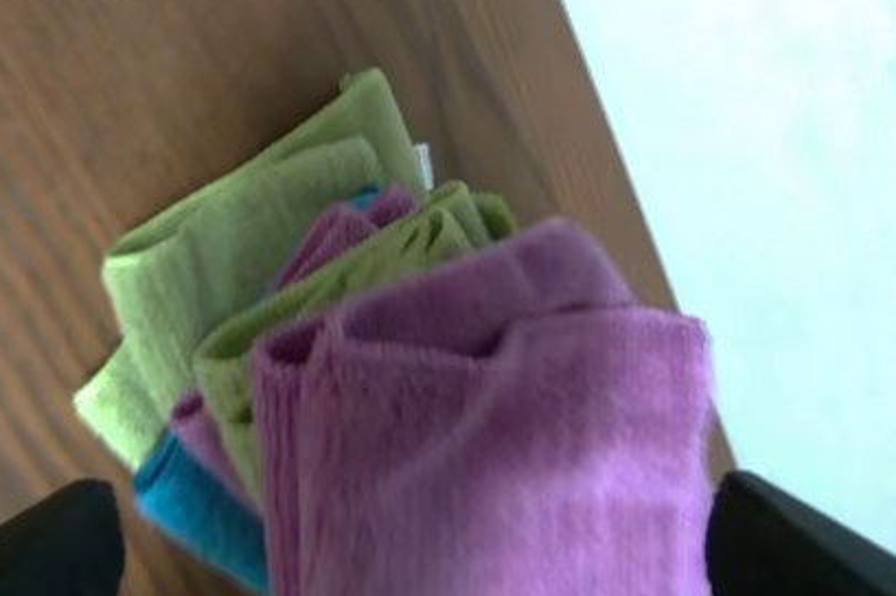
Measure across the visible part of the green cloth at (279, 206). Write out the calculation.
True size ≈ 17.0 cm
Endpoints: (74, 406), (391, 97)
Size in pixels = sqrt((391 - 74)^2 + (406 - 97)^2) = 443 px
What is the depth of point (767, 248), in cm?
42.9
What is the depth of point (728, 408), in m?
0.517
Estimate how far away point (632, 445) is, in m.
0.192
